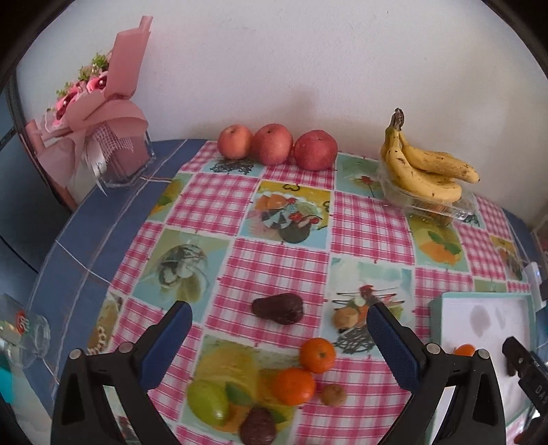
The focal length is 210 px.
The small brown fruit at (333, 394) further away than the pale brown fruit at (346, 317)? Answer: no
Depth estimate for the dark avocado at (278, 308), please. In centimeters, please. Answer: Roughly 20.1 cm from the viewpoint.
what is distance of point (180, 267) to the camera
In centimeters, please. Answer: About 25.6 cm.
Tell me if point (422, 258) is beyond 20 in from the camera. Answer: no
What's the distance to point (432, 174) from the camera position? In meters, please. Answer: 0.279 m, roughly.
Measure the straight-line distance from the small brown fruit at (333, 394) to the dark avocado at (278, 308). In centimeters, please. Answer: It comes to 10.5 cm.
